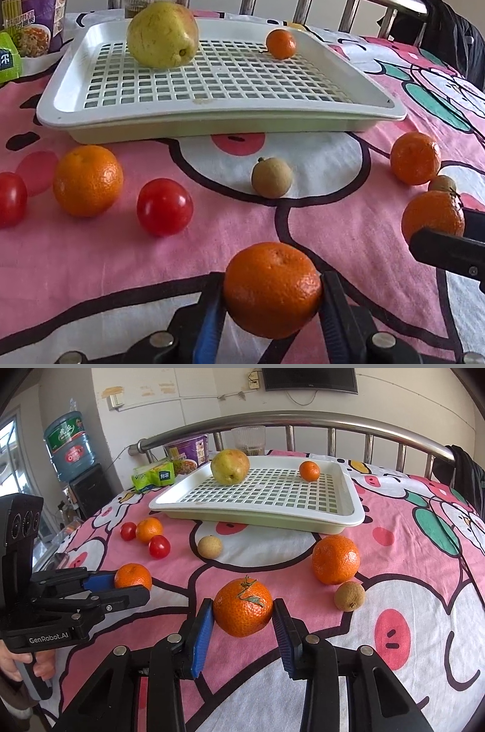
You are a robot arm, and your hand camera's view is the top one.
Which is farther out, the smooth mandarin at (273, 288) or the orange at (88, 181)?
orange
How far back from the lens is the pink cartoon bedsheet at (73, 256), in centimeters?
13.4
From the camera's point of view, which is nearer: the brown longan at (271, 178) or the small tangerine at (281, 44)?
brown longan
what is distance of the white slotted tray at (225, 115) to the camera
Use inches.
7.7
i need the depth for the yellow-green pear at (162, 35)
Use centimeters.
23.4
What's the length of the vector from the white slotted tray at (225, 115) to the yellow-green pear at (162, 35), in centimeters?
11.9
